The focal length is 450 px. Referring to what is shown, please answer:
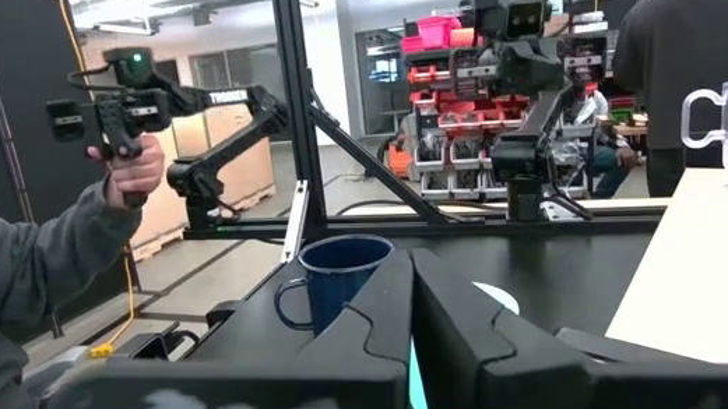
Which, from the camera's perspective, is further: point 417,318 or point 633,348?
point 633,348

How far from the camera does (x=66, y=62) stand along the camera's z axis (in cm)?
252.8

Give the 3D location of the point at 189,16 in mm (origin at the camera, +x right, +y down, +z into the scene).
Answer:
(-1845, -1992, 4668)

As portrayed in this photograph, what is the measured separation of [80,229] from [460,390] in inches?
23.59

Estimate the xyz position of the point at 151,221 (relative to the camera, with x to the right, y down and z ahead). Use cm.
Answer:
(-148.5, 11.6, 314.3)

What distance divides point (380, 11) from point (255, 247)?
9.282 ft

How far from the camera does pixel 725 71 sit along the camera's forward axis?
124.0 centimetres

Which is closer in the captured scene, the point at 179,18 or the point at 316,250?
the point at 316,250

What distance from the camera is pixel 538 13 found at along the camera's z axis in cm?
53.7

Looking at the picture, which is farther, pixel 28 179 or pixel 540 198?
pixel 28 179

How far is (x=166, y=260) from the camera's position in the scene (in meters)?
3.275

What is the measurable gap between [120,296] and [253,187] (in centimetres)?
131.4

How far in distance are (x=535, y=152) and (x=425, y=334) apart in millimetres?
631

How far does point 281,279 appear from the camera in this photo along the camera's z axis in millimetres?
631

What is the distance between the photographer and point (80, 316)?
248.9 centimetres

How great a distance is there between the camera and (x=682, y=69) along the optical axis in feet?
4.237

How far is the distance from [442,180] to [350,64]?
2942 millimetres

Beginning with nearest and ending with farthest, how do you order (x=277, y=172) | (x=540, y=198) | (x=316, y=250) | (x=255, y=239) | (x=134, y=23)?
(x=316, y=250) → (x=540, y=198) → (x=255, y=239) → (x=277, y=172) → (x=134, y=23)

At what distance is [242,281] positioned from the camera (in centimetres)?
279.3

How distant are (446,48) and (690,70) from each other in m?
1.007

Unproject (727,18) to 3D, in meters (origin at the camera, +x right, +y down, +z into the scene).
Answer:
(1.010, -0.517, 1.221)

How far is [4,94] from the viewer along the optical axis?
2.239 meters

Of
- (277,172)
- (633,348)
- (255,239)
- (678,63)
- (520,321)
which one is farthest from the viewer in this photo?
(277,172)
